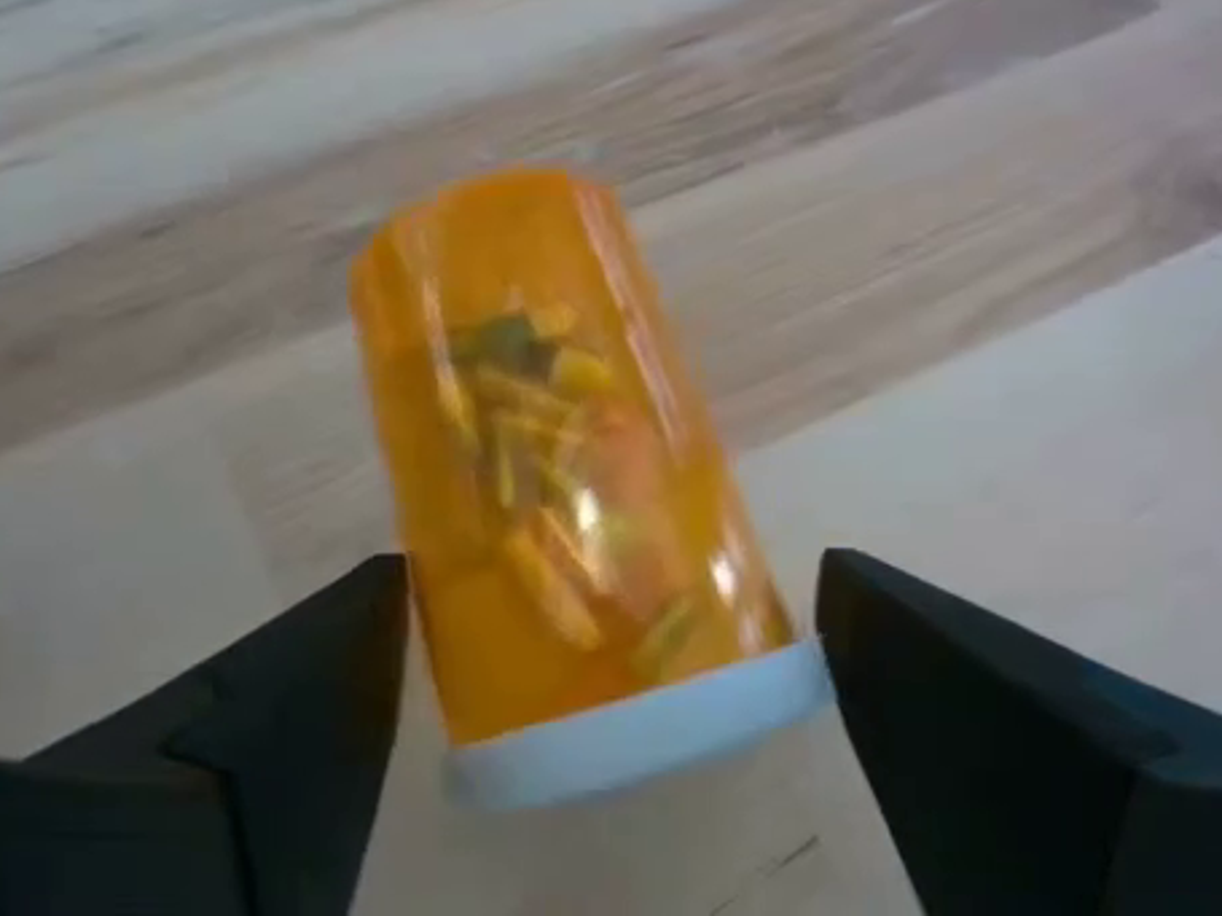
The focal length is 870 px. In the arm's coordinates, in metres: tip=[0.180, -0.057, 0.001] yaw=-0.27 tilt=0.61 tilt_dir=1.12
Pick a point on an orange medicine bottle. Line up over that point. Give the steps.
Orange medicine bottle: pixel (565, 487)
Going straight down, the gripper lands at: (612, 592)
Gap right in the picture ≈ -0.009 m
Gap up in the picture ≈ 0.010 m
Picture right, in the arm's axes = (cos(yaw), sin(yaw)) = (cos(-0.27), sin(-0.27)) = (0.964, -0.267)
Picture up, in the arm's axes = (-sin(yaw), cos(yaw)) = (0.267, 0.964)
Move = gap right × picture right + gap up × picture up = -0.009 × (0.964, -0.267) + 0.010 × (0.267, 0.964) = (-0.006, 0.012) m
New position = tip + move = (0.180, -0.057) + (-0.006, 0.012) = (0.174, -0.045) m
Distance to move = √((-0.006)² + 0.012²) = 0.013 m
Lined up before moving (within 0.02 m)? 0.013 < 0.02, so yes
